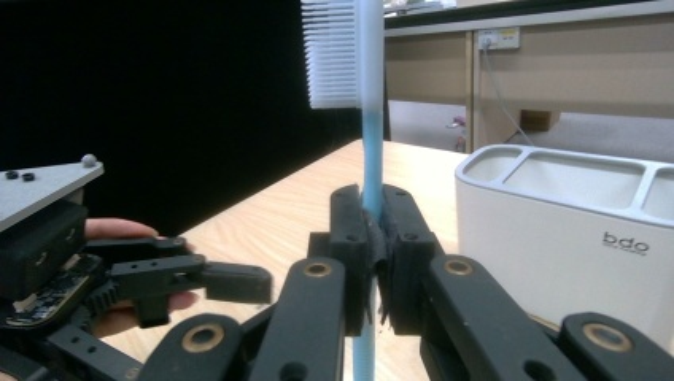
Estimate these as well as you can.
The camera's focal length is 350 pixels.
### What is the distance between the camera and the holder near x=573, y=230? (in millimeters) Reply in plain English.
The camera sees the holder near x=573, y=230 at a depth of 213 millimeters.

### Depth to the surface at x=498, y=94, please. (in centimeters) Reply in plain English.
Relative to the camera, the surface at x=498, y=94 sits at a depth of 161.2 centimeters.

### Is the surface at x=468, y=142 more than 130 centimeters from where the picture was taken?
yes

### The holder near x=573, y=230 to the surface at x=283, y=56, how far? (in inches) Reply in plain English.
The actual distance between the holder near x=573, y=230 and the surface at x=283, y=56 is close to 43.3 inches.

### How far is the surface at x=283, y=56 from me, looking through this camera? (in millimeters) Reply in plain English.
The camera is separated from the surface at x=283, y=56 by 1151 millimeters.

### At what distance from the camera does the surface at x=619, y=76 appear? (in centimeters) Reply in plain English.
Measured from the camera, the surface at x=619, y=76 is 127.4 centimeters away.

